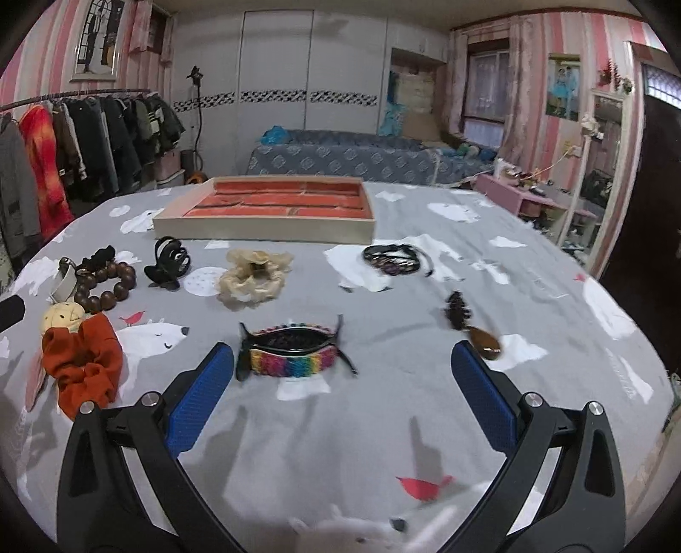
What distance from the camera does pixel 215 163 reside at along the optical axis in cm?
315.7

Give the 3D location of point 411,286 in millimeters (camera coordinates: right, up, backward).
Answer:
(75, -17, -268)

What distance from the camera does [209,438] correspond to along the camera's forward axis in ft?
0.39

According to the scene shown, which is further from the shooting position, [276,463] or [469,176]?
[469,176]

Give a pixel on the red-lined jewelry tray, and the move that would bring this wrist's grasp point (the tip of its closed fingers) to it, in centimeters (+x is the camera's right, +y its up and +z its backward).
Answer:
[264, 226], offset (-9.8, 9.4, -19.8)

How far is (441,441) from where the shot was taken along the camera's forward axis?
0.13 m

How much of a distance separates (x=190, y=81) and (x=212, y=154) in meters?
1.18

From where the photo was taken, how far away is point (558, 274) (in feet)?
0.99

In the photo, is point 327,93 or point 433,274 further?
point 327,93

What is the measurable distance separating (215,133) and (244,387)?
3.76 m

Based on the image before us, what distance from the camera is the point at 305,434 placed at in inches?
5.25

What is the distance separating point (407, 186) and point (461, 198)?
138 millimetres

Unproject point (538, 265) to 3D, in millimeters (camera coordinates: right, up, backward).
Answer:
(306, 7, -322)

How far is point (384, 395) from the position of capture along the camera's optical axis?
0.527ft

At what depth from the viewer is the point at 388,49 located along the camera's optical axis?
8.617 feet

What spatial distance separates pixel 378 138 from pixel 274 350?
3.47 metres

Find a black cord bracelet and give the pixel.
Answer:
(394, 260)

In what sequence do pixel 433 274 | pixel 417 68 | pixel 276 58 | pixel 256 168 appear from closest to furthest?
1. pixel 433 274
2. pixel 256 168
3. pixel 276 58
4. pixel 417 68

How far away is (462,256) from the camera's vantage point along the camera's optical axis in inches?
13.00

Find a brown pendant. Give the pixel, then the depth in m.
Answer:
[483, 340], 0.197 m

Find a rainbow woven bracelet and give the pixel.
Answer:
[292, 353]

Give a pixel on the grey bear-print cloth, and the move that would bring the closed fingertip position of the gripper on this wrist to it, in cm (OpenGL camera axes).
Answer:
(468, 272), offset (15.7, 3.4, -16.8)
